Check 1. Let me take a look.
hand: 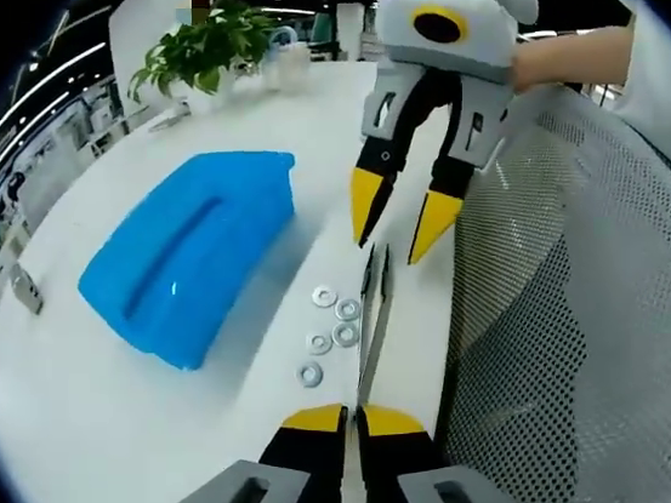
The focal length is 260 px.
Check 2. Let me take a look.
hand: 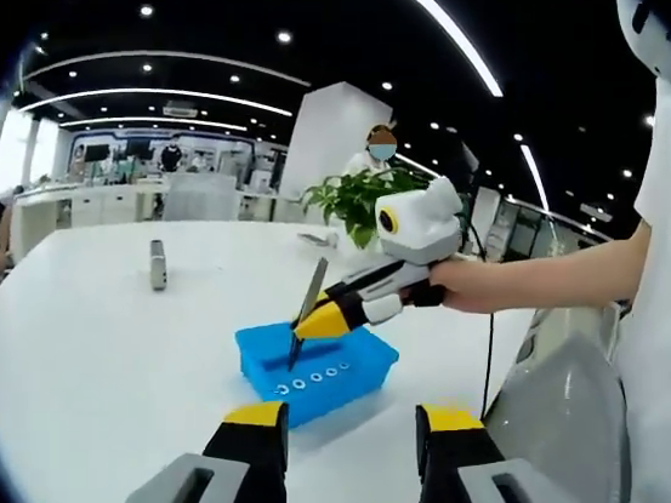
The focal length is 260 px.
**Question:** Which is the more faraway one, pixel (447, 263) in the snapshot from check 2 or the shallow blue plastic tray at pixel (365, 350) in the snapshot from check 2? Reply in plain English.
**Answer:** The shallow blue plastic tray at pixel (365, 350) in the snapshot from check 2 is further away.

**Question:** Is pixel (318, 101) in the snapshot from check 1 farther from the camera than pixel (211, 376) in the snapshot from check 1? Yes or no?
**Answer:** Yes

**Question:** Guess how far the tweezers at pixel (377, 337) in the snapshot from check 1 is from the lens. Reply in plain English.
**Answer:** It's 14.2 cm away.

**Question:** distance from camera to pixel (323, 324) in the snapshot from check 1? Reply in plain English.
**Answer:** It's about 15.0 cm away.

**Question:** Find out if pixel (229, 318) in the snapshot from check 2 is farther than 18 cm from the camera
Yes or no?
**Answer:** Yes

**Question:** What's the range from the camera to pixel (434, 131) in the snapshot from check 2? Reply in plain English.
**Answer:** That's 380.0 cm.

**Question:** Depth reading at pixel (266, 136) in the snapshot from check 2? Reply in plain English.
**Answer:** Roughly 449.4 cm.

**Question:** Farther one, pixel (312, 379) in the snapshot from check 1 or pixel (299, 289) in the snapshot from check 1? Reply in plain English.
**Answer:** It would be pixel (299, 289) in the snapshot from check 1.

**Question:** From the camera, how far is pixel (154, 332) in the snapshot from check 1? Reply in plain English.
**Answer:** Depth: 9.4 cm.

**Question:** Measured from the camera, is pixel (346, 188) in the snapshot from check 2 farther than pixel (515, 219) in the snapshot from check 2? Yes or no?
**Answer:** No

